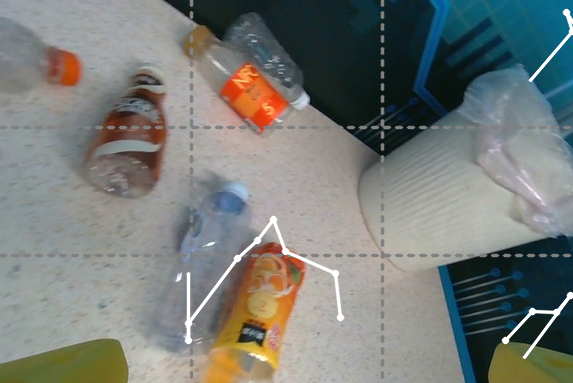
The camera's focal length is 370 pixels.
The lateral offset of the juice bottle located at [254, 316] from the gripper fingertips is 0.048 m left.
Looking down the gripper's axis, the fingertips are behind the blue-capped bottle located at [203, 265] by 0.247 m.
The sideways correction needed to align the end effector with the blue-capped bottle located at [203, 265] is 0.107 m left.
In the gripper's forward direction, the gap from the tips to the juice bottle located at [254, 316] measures 0.189 m.
